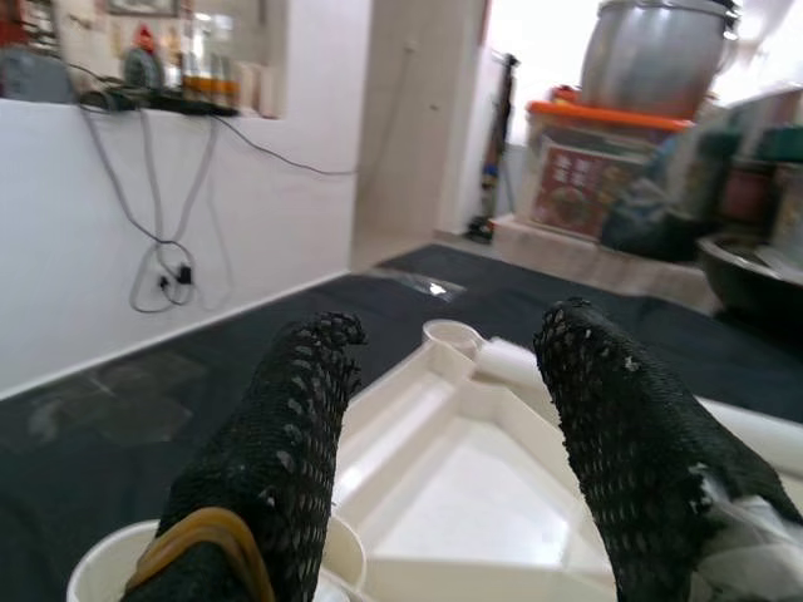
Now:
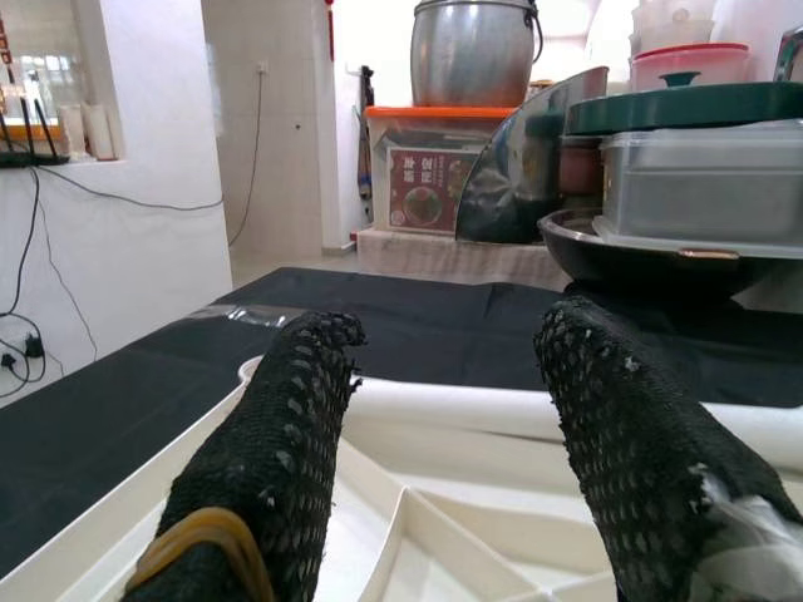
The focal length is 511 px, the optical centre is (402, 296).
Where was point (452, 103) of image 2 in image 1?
[620, 108]
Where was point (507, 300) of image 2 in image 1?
[657, 315]
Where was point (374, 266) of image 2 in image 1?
[509, 257]
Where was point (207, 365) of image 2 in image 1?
[380, 320]
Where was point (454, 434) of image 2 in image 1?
hidden
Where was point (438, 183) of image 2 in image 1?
[589, 187]
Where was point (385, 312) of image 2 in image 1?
[536, 304]
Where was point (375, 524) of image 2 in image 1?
[556, 490]
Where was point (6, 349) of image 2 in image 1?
[164, 271]
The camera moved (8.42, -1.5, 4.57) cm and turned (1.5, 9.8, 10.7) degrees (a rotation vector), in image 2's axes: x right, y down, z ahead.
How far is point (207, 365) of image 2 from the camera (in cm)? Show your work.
In image 1: (380, 320)
Lens distortion: small
Corrected for the turn = (380, 320) rotated by (-1.5, -9.8, -10.7) degrees = (298, 346)
Parallax in x = 298 - 207 = 91 px
Pixels from centre = 298 - 402 = -104 px
Depth = (focal length × move right - pixels from centre × move ahead) / parallax = (511 × 8.42 - (-104) × 4.57) / 91 = (4302.62 - (-475.28)) / 91 = 4777.9 / 91 = 52.5 cm
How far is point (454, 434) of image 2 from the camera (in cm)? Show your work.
In image 1: hidden, so can't triangulate
Depth ≈ 34.8 cm
